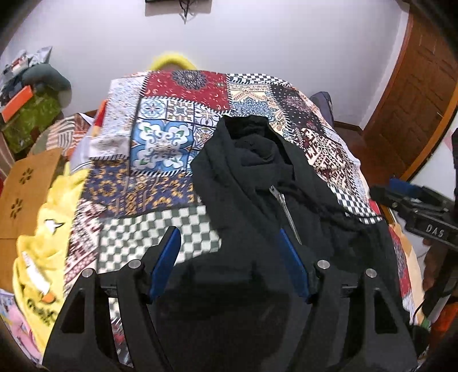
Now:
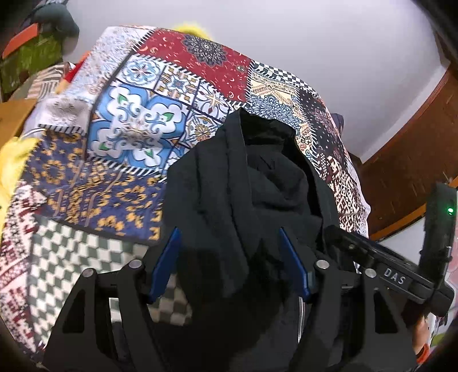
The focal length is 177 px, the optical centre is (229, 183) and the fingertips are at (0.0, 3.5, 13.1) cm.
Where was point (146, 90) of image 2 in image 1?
[161, 120]
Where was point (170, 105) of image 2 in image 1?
[179, 125]
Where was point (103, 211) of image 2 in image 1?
[155, 196]
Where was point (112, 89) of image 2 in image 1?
[138, 124]
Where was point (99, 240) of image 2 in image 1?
[155, 214]
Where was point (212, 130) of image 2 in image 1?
[212, 135]
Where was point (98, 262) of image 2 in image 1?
[155, 231]
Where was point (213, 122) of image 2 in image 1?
[211, 129]
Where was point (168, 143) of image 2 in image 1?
[185, 150]
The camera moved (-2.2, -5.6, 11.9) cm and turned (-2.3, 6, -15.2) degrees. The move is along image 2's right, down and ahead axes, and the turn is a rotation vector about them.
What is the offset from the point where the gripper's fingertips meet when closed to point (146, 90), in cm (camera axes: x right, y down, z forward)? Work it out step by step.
Same point in image 1: (161, 120)
Lens distortion: too large to triangulate
Depth ≈ 20.8 cm
Right of the camera ≈ -11.9 cm
Down from the camera ≈ -13.3 cm
From the fingertips = (right, down, depth) − fingertips = (-11.9, -13.3, 20.8) − (0.0, 3.5, 13.1) = (-11.9, -16.8, 7.7) cm
Between the fingers? no
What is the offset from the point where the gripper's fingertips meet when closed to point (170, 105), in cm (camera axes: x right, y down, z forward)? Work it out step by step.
Same point in image 1: (179, 125)
Lens distortion: too large to triangulate
Depth ≈ 23.2 cm
Right of the camera ≈ -8.7 cm
Down from the camera ≈ -11.5 cm
From the fingertips = (right, down, depth) − fingertips = (-8.7, -11.5, 23.2) − (0.0, 3.5, 13.1) = (-8.7, -15.0, 10.1) cm
Between the fingers? no
